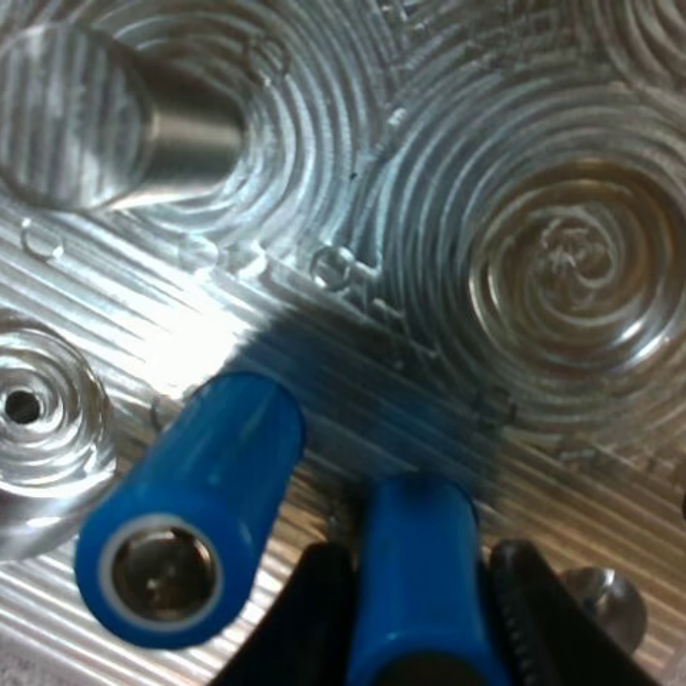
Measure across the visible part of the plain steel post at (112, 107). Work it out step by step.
True size ≈ 1.5 cm
Endpoints: (112, 37), (112, 206)
Apparent size = 206 − 37 = 169 px
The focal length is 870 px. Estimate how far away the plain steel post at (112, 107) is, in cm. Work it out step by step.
Depth = focal length × true size / apparent size = 870 × 1.5 / 169 = 7.7 cm
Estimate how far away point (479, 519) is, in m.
0.14
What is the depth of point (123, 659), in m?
0.14
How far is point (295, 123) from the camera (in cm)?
12.1
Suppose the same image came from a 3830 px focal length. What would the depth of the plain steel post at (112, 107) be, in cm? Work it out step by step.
Depth = focal length × true size / apparent size = 3830 × 1.5 / 169 = 34.0 cm
